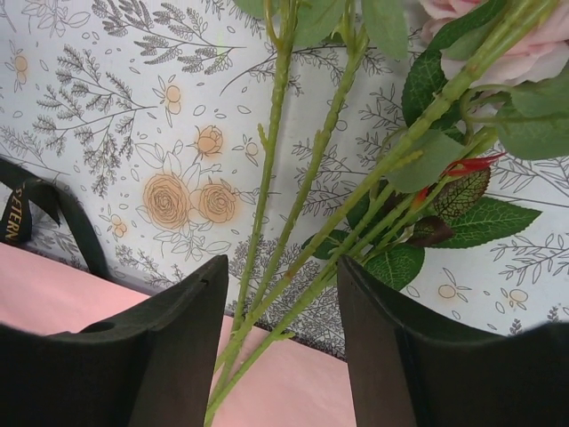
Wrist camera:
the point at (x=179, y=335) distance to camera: 8.1 centimetres.
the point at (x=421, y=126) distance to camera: 13.0 centimetres.
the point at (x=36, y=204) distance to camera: 28.1 centimetres.
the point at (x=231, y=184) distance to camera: 22.1 centimetres.
